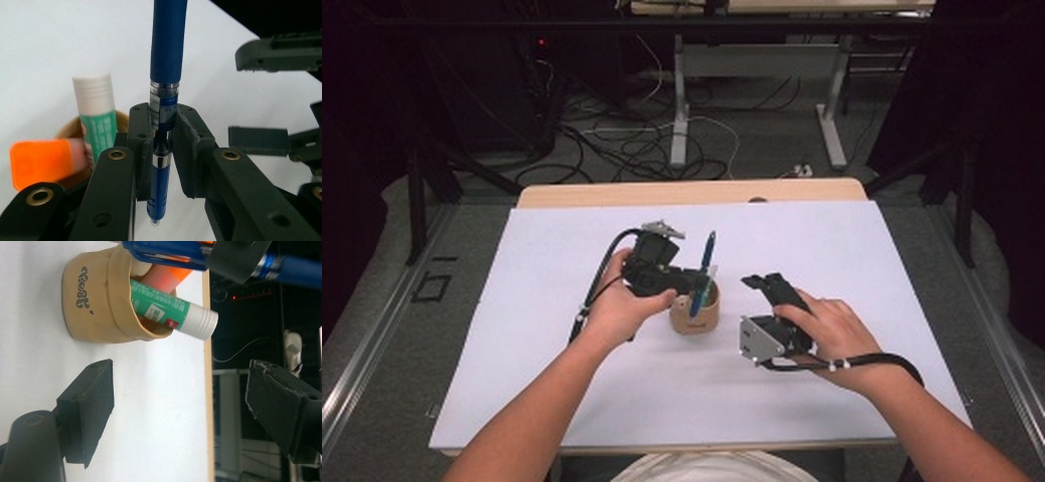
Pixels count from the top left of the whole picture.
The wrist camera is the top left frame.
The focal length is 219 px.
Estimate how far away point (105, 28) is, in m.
0.32
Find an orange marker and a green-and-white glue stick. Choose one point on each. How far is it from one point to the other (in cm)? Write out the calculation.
Orange marker: at (40, 162), depth ~ 10.5 cm
Green-and-white glue stick: at (97, 113), depth ~ 14.4 cm
Offset across the image ~ 3.1 cm
Depth offset = 14.4 - 10.5 = 3.9 cm
Straight-line distance = sqrt(offset across the image**2 + depth offset**2) = sqrt(3.1**2 + 3.9**2) = 5.0 cm
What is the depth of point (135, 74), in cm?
29.5
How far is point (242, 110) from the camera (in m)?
0.32
